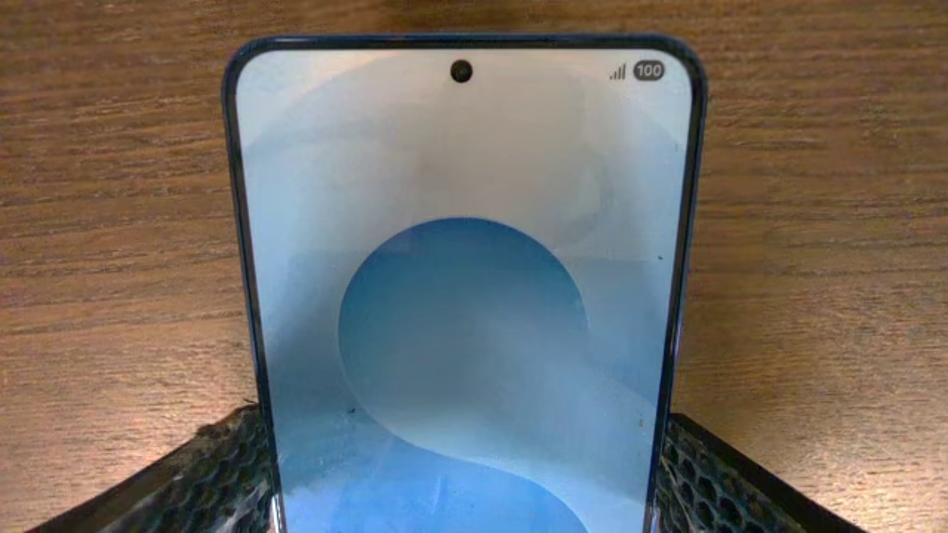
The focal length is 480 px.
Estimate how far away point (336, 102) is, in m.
0.073
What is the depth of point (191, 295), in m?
0.122
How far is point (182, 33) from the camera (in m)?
0.106
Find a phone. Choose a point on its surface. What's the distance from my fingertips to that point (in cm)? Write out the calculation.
Where the fingertips would meet: at (469, 437), depth: about 9.5 cm
Phone: at (465, 165), depth: about 7.5 cm
Forward = object depth - fingertip depth = 7.5 - 9.5 = -2.0 cm
Right of the fingertips: about 0.0 cm
Down from the fingertips: about -5.0 cm
Distance = sqrt(forward^2 + right^2 + down^2) = sqrt((-2.0)^2 + 0.0^2 + (-5.0)^2) = 5.4 cm
